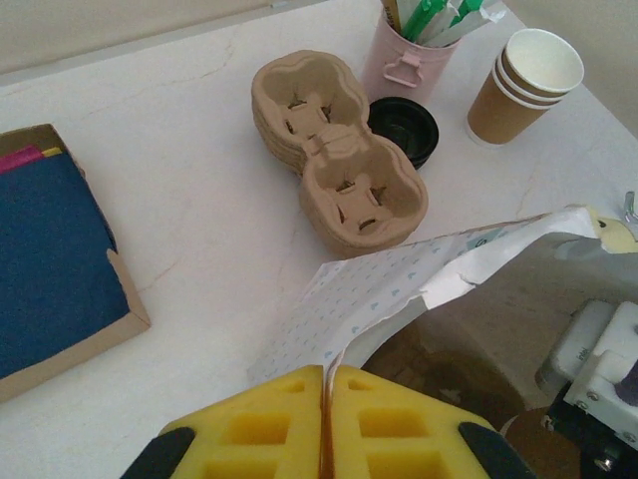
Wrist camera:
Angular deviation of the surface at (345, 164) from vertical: 15 deg
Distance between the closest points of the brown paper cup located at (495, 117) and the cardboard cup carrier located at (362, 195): 0.150m
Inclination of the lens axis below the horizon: 65 deg
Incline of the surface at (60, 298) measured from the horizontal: 1 deg
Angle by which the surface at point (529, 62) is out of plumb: 87 deg
